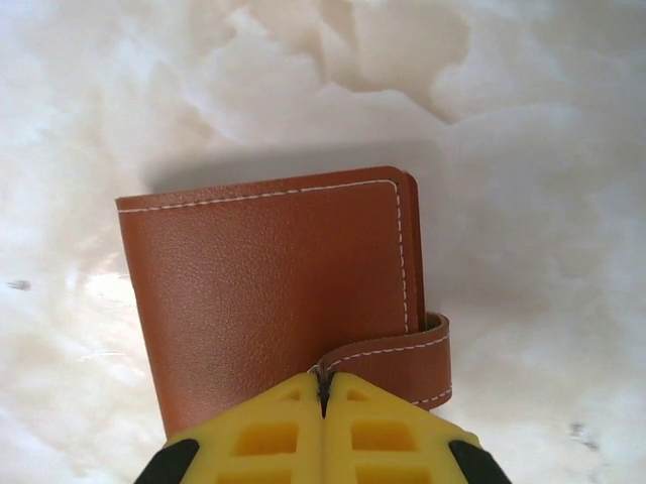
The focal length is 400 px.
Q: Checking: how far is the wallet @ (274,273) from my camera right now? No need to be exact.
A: 10cm
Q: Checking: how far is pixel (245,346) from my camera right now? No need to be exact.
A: 10cm
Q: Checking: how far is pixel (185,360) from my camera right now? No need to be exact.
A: 10cm
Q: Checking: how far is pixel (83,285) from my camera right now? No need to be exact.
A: 12cm
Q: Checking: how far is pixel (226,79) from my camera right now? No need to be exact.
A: 10cm
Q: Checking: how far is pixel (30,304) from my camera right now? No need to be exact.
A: 12cm
